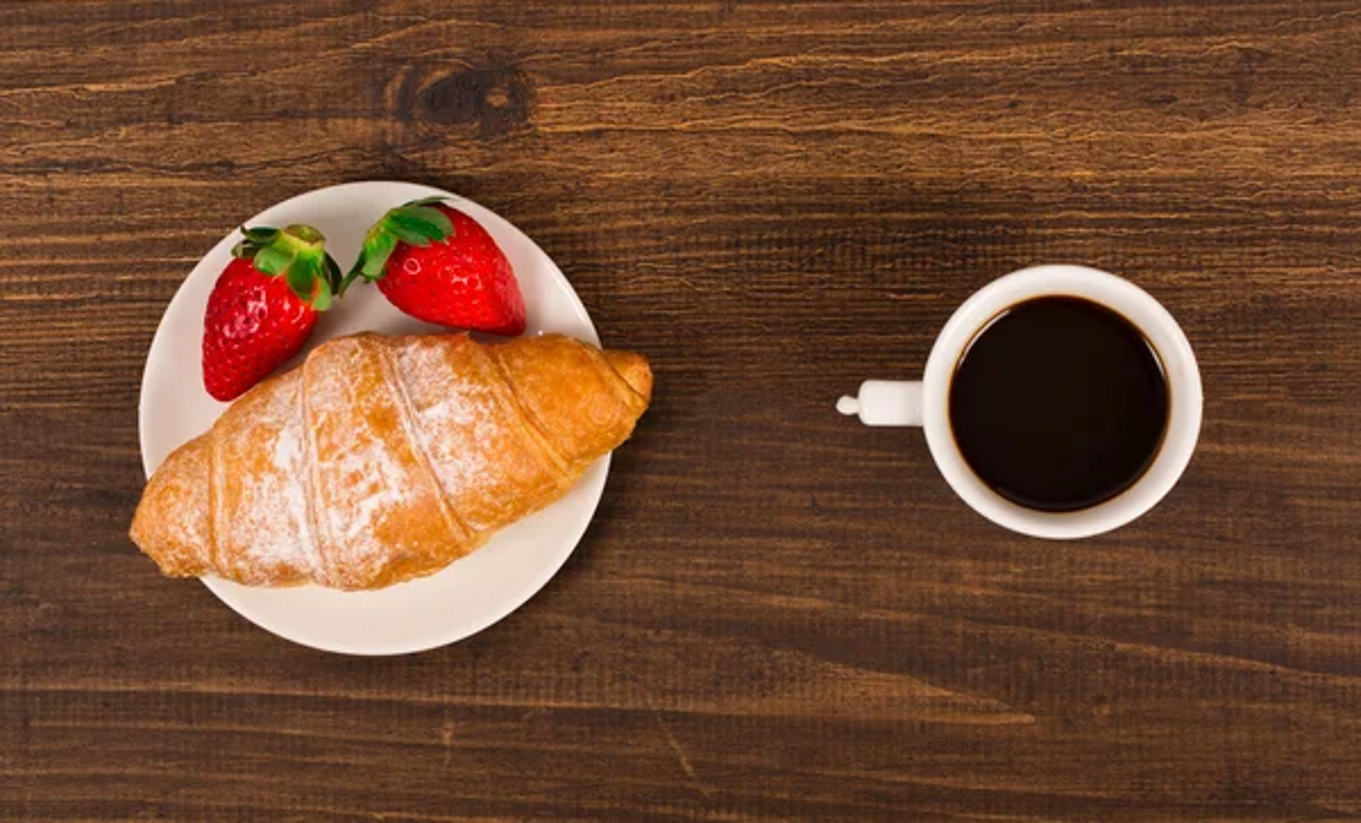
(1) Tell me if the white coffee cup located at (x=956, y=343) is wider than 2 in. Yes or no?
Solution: yes
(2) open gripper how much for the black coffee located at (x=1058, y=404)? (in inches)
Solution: about 2.4 in
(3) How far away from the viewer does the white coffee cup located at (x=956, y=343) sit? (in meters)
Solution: about 0.515 m
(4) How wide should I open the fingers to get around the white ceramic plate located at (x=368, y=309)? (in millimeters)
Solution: about 142 mm
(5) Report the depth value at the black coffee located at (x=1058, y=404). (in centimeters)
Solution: about 52.8 cm
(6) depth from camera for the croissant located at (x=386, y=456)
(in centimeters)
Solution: about 52.2 cm
